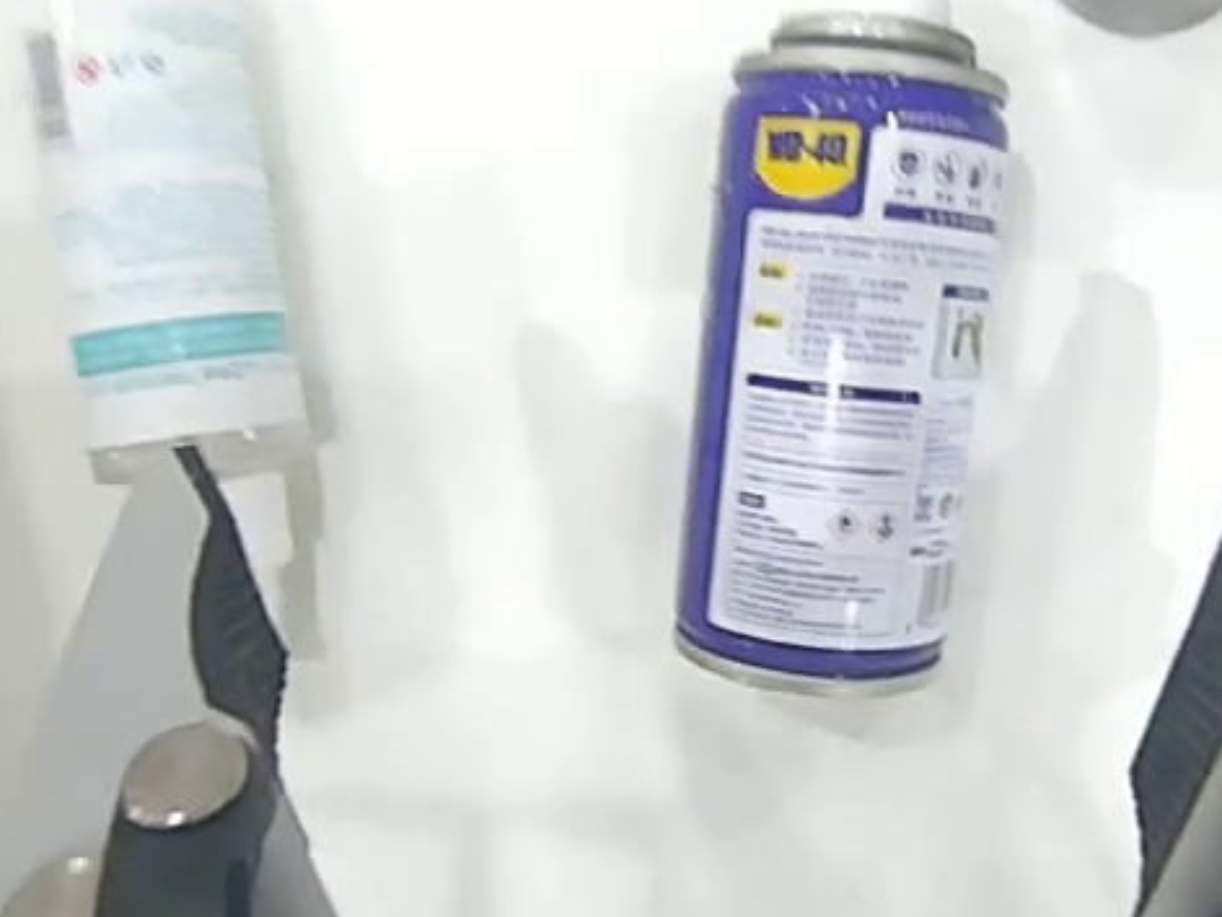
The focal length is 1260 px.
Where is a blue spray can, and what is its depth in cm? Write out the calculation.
Location: (863, 135)
Edge pixels: (813, 688), (877, 12)
Apparent size = √((877 - 813)² + (688 - 12)²) = 679 px
Physical size ≈ 10.3 cm
Distance = focal length × physical size / apparent size = 1260 × 10.3 / 679 = 19.1 cm
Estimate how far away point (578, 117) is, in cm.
23.4
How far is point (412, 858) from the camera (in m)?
0.256
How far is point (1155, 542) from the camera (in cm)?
21.6
